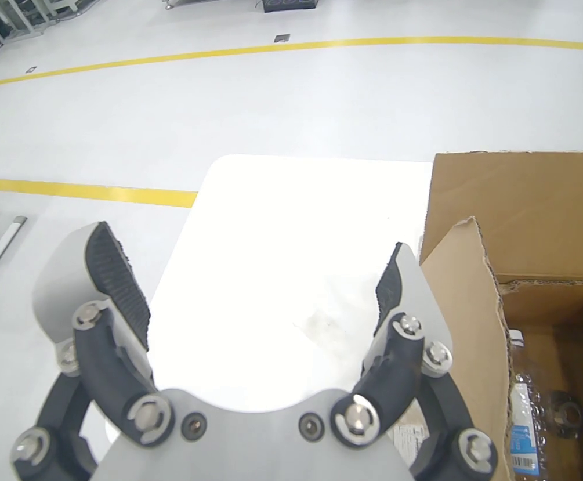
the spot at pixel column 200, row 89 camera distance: 1825 mm
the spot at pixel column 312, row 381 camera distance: 404 mm
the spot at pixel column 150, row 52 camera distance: 2186 mm
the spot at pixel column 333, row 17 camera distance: 2143 mm
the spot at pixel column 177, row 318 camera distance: 458 mm
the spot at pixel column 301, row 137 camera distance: 1511 mm
